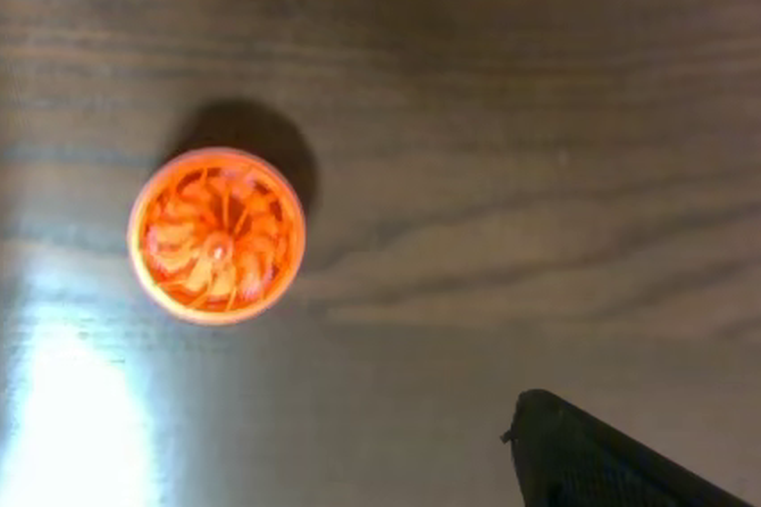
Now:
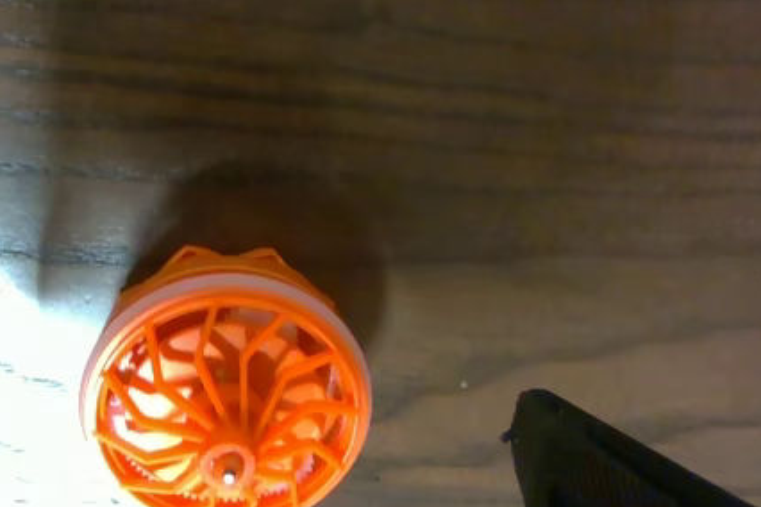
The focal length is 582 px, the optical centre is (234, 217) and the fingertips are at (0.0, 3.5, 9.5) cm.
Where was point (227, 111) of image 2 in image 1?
[213, 64]
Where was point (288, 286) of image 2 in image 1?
[250, 155]
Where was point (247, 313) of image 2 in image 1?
[226, 171]
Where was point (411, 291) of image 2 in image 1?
[335, 174]
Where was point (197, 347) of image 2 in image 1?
[198, 192]
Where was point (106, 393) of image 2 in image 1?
[145, 225]
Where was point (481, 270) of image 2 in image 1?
[378, 161]
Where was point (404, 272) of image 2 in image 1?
[330, 163]
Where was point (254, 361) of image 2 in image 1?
[231, 201]
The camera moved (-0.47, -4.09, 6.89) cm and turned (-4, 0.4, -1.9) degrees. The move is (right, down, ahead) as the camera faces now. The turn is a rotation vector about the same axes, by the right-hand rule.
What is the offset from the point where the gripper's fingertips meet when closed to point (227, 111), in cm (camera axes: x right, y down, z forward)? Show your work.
In image 1: (213, 64)
Lens distortion: small
With the camera's turn undone = (213, 64) rotated by (4, -0.4, 1.9) degrees = (214, 19)
Parallax in y = 19 − 111 = -92 px
Pixels from centre = 19 − 217 = -198 px
Depth = (focal length × move down − pixels from centre × move ahead) ÷ parallax = (582 × (-4.09) − (-198) × 6.89) ÷ (-92) = (-2380.38 − (-1364.22)) ÷ (-92) = -1016.16 ÷ (-92) = 11.0 cm
Right of the camera = (x − centre x) × depth ÷ focal length = (227 − 234) × 11.0 ÷ 582 = -0.1 cm
Down from the camera = (y − centre y) × depth ÷ focal length = (111 − 217) × 11.0 ÷ 582 = -2.0 cm
Offset = (right, down, depth) − fingertips = (-0.1, -2.0, 11.0) − (0.0, 3.5, 9.5) = (-0.1, -5.5, 1.5) cm
Between the fingers? no
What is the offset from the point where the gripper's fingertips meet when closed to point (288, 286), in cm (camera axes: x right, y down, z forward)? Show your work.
In image 1: (250, 155)
Lens distortion: small
With the camera's turn undone = (250, 155) rotated by (4, -0.4, 1.9) degrees = (249, 114)
Parallax in y = 114 − 286 = -172 px
Pixels from centre = 114 − 217 = -103 px
Depth = (focal length × move down − pixels from centre × move ahead) ÷ parallax = (582 × (-4.09) − (-103) × 6.89) ÷ (-172) = (-2380.38 − (-709.67)) ÷ (-172) = -1670.71 ÷ (-172) = 9.7 cm
Right of the camera = (x − centre x) × depth ÷ focal length = (288 − 234) × 9.7 ÷ 582 = 0.9 cm
Down from the camera = (y − centre y) × depth ÷ focal length = (286 − 217) × 9.7 ÷ 582 = 1.1 cm
Offset = (right, down, depth) − fingertips = (0.9, 1.1, 9.7) − (0.0, 3.5, 9.5) = (0.9, -2.4, 0.2) cm
Between the fingers? no
